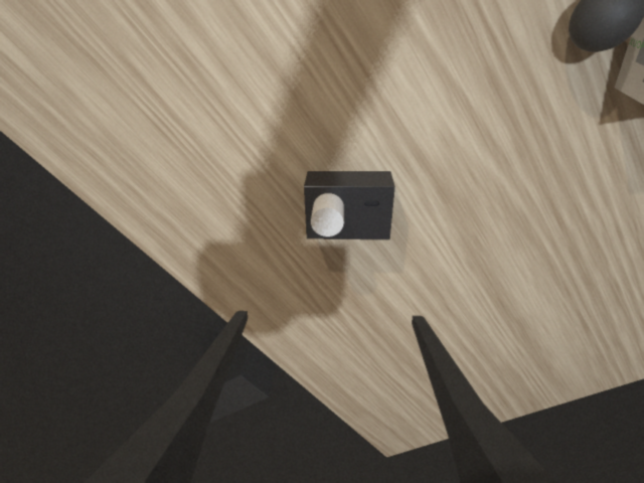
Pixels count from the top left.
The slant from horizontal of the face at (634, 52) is 90 deg.
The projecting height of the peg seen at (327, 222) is 3 centimetres.
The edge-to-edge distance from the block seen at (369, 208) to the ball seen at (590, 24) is 15 centimetres.
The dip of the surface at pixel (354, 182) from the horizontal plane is 88 deg.
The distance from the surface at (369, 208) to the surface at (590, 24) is 19 centimetres.
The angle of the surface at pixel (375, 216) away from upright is 90 deg.
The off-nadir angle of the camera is 33 deg.
